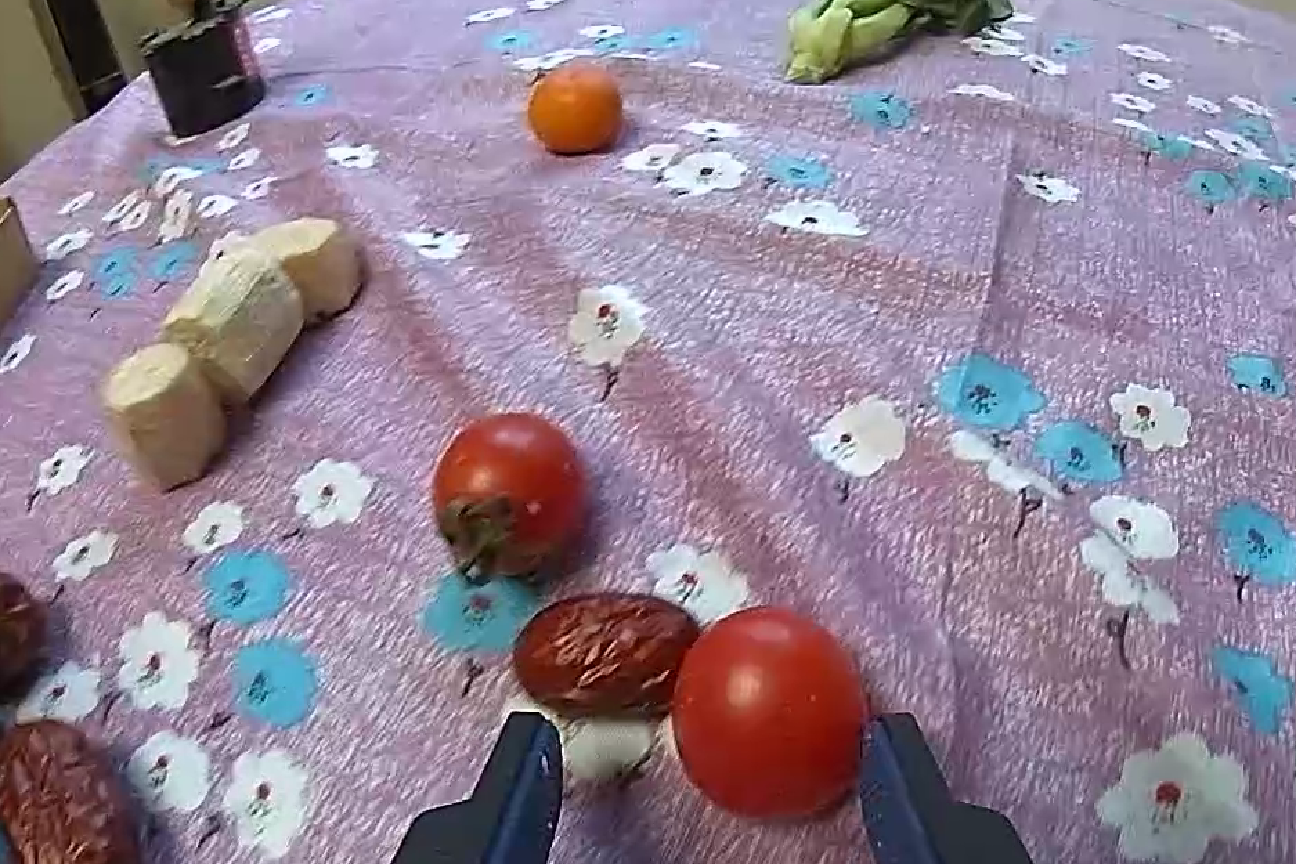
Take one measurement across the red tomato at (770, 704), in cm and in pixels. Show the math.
Real span ≈ 3.2 cm
Edge pixels: (746, 817), (792, 610)
Apparent span = √((792 − 746)² + (817 − 610)²) = 212 px
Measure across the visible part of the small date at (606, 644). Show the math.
Real span ≈ 2.1 cm
Edge pixels: (605, 716), (608, 589)
Apparent span = √((608 − 605)² + (716 − 589)²) = 127 px
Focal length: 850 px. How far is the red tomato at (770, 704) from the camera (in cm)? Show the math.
Distance = focal length × real span / apparent span = 850 × 3.2 / 212 = 12.8 cm
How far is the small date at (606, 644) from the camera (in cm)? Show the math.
Distance = focal length × real span / apparent span = 850 × 2.1 / 127 = 14.1 cm
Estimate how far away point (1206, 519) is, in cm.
16.2
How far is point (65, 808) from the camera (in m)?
0.113
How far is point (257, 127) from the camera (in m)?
0.323
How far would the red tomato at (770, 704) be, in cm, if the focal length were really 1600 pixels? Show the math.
Distance = focal length × real span / apparent span = 1600 × 3.2 / 212 = 24.2 cm
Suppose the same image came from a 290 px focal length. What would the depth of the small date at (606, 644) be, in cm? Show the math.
Distance = focal length × real span / apparent span = 290 × 2.1 / 127 = 4.8 cm
